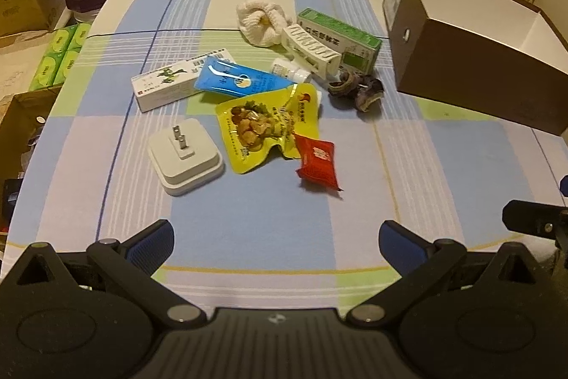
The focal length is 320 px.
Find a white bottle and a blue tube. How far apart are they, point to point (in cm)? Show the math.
White bottle: at (286, 69), depth ≈ 36.6 cm
Blue tube: at (220, 76), depth ≈ 34.8 cm
Offset across the image ≈ 7.5 cm
Depth offset = 36.6 − 34.8 = 1.8 cm
Distance = √(offset across the image² + depth offset²) = √(7.5² + 1.8²) = 7.7 cm
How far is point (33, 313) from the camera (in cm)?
4.7
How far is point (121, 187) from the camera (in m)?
0.287
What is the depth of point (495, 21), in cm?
48.5
